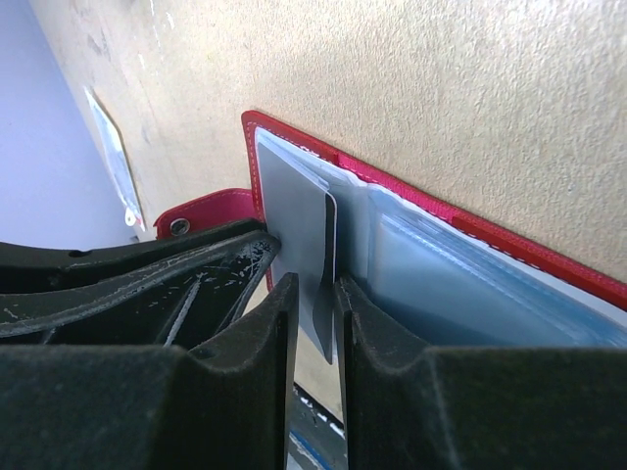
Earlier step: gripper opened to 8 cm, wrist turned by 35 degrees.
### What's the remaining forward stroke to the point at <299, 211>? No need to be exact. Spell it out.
two centimetres

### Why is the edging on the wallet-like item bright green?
The edging isn't green; it's red.

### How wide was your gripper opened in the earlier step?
8 cm

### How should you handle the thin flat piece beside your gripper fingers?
Hold it lightly and move it slowly so that it doesn't bend or tear.

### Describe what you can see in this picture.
Black gripper fingers are at a thin grey-blue piece of an open wallet-like item with red edging and a pale blue inside, lying on a beige speckled surface.

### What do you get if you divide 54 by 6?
Dividing 54 by 6 gives 9.

